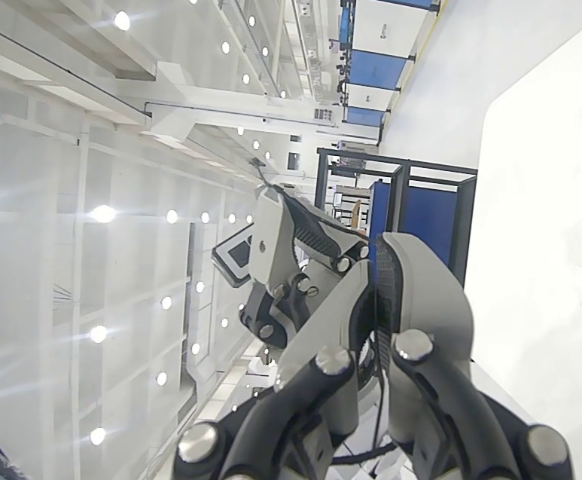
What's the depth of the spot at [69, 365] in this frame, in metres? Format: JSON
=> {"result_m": 4.346}
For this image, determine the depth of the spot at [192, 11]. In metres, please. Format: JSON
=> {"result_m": 5.483}
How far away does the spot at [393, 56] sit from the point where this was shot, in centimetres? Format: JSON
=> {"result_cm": 509.4}
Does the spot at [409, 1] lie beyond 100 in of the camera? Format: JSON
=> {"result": true}
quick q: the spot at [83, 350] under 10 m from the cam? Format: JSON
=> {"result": true}
